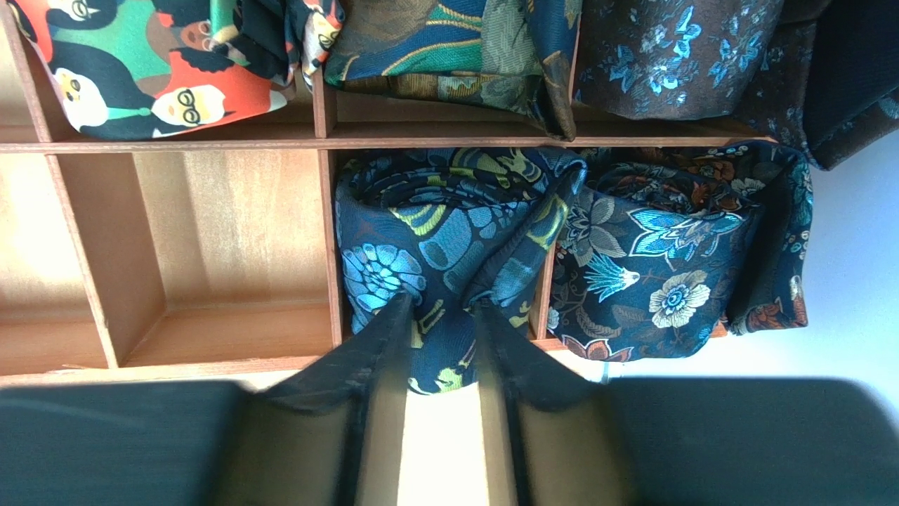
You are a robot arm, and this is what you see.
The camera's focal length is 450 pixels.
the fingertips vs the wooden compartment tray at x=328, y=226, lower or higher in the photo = lower
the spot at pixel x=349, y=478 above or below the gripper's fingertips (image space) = below
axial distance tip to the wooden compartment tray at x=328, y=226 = 27 millimetres
